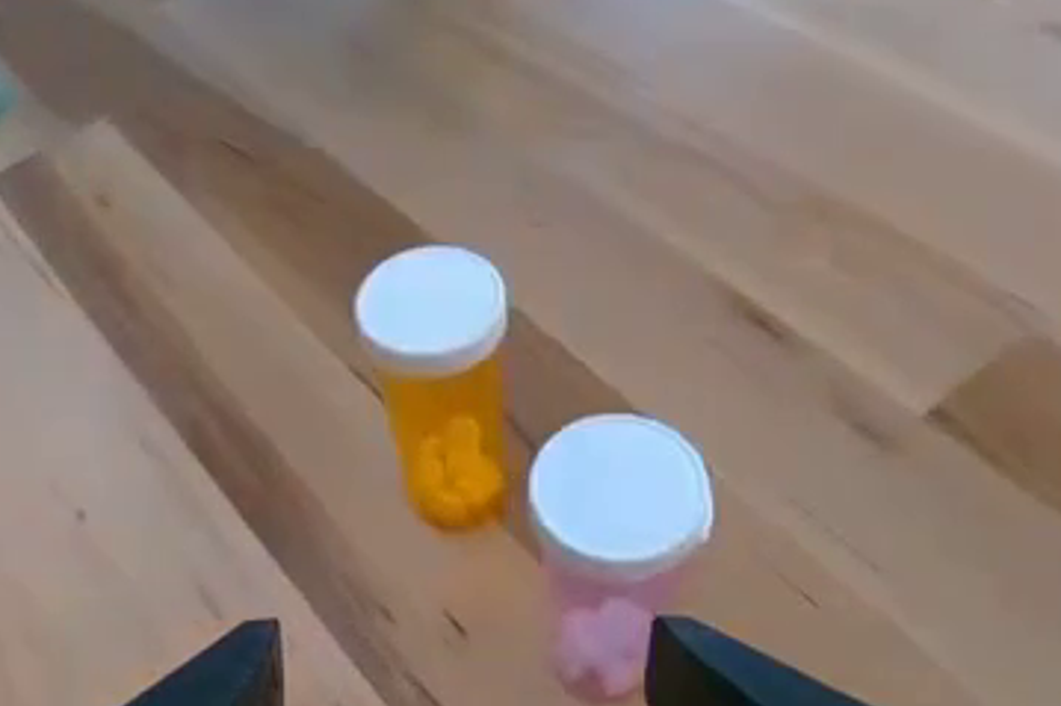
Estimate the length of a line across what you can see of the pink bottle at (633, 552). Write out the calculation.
Real size ≈ 2.3 cm
Edges: (546, 567), (704, 541)
Size in pixels = √((704 − 546)² + (567 − 541)²) = 160 px
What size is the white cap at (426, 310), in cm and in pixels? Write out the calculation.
Real size ≈ 2.6 cm
Edges: (356, 310), (506, 310)
Size in pixels = 506 − 356 = 150 px
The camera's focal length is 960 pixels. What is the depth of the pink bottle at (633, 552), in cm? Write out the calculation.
Distance = focal length × real size ÷ size in pixels = 960 × 2.3 ÷ 160 = 13.8 cm
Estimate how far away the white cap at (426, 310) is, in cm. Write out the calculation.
Distance = focal length × real size ÷ size in pixels = 960 × 2.6 ÷ 150 = 16.6 cm
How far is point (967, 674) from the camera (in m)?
0.180
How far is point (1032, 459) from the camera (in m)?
0.203
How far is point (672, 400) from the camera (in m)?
0.223
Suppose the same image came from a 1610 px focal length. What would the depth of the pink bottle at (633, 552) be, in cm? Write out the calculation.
Distance = focal length × real size ÷ size in pixels = 1610 × 2.3 ÷ 160 = 23.1 cm
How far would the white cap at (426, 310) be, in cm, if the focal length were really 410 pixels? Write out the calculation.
Distance = focal length × real size ÷ size in pixels = 410 × 2.6 ÷ 150 = 7.1 cm
